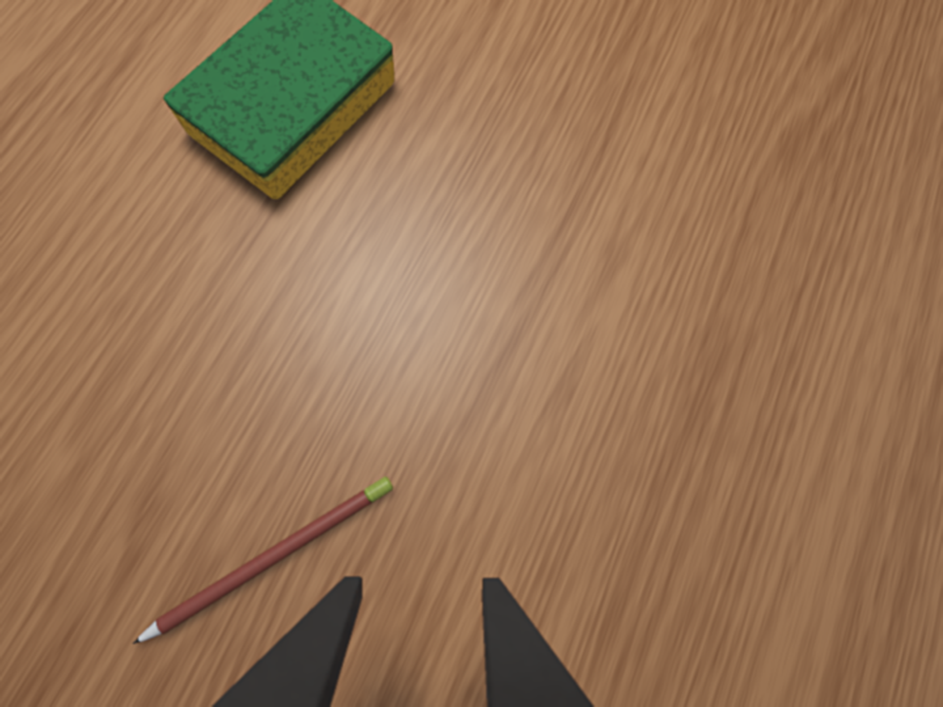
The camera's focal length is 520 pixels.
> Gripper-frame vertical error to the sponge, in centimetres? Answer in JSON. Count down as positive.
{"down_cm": -16.7}
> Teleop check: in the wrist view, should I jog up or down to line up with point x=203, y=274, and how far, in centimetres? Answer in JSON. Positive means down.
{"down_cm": -7.8}
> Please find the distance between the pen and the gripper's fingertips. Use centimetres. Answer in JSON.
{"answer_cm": 11.4}
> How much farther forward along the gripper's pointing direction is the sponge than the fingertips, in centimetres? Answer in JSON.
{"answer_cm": 14.8}
